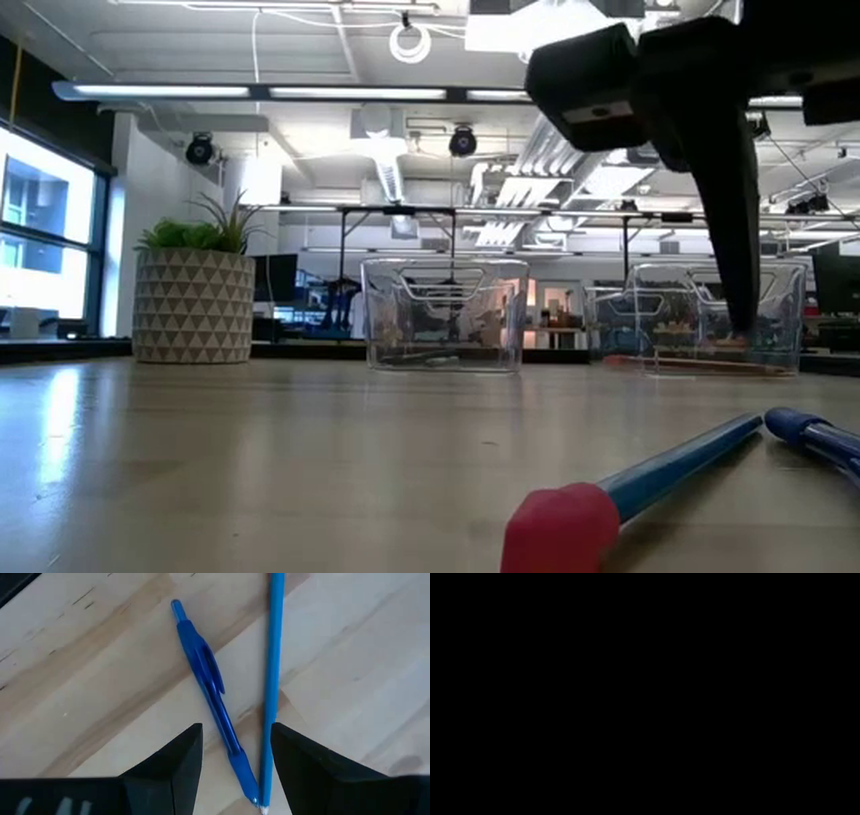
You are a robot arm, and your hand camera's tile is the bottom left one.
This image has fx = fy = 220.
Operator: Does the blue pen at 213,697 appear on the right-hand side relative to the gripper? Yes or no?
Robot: no
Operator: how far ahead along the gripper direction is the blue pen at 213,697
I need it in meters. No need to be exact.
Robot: Approx. 0.03 meters.
